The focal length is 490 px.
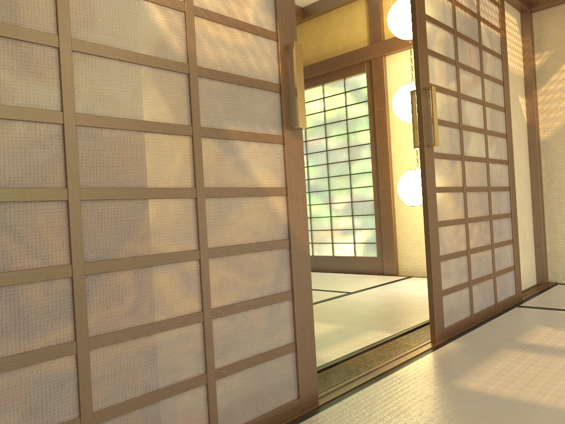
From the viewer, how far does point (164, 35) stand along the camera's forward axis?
4.52 feet

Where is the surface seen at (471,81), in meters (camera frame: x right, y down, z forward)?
(1.14, -0.79, 2.96)

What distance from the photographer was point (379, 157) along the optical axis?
5010 millimetres

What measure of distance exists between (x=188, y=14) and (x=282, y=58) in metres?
0.40

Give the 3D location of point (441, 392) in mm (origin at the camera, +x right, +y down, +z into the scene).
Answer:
(584, 663, 1794)

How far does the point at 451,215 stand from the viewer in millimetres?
2673

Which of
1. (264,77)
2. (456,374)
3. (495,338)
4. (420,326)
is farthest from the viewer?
(420,326)

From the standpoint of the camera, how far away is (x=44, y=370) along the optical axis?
1.10m

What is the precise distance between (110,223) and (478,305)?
2.34 m

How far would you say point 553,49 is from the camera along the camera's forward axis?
396cm

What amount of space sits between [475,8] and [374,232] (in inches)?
102

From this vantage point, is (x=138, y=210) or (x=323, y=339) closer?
(x=138, y=210)

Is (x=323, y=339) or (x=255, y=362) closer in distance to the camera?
(x=255, y=362)

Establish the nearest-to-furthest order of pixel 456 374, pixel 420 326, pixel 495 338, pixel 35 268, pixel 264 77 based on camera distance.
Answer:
pixel 35 268
pixel 264 77
pixel 456 374
pixel 495 338
pixel 420 326

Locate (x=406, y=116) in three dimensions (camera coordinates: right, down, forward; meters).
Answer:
(1.02, -0.79, 4.04)

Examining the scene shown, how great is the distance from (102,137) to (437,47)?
2.04m

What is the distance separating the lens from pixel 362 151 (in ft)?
17.2

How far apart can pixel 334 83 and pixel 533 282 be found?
289 cm

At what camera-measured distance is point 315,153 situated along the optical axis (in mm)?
5669

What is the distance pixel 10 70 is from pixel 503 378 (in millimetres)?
1930

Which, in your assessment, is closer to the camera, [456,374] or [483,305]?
[456,374]

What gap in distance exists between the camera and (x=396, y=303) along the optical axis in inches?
138

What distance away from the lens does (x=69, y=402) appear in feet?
3.74
